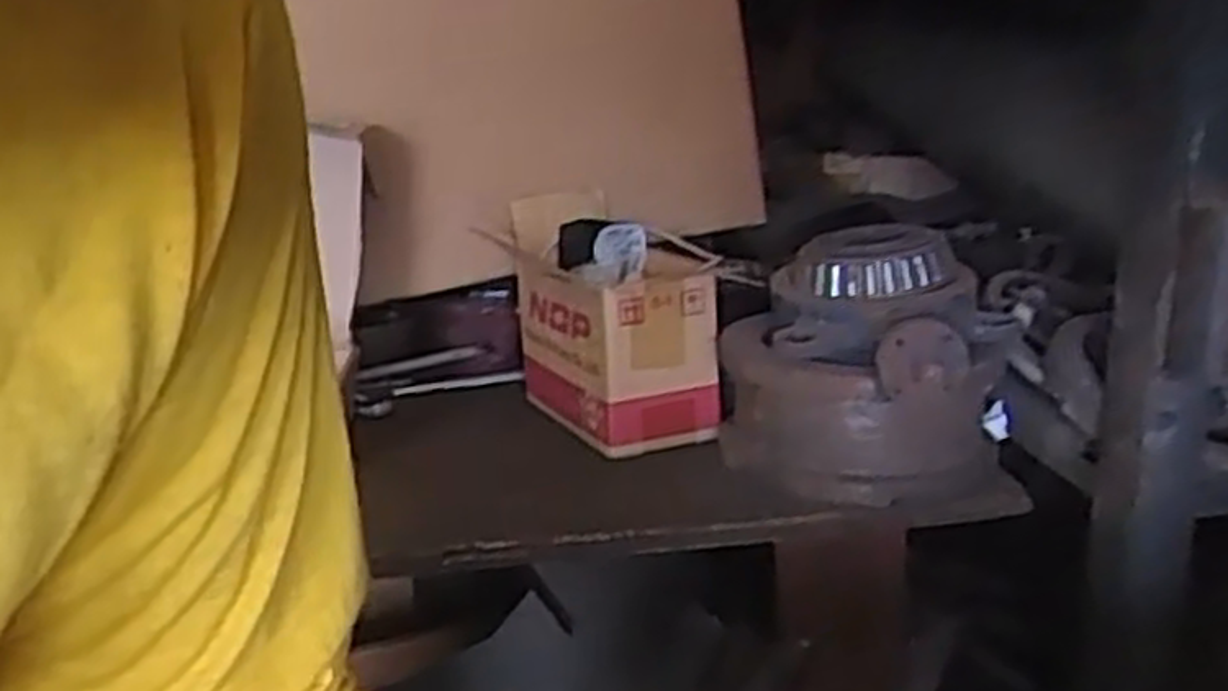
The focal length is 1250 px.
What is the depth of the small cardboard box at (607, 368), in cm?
110.9
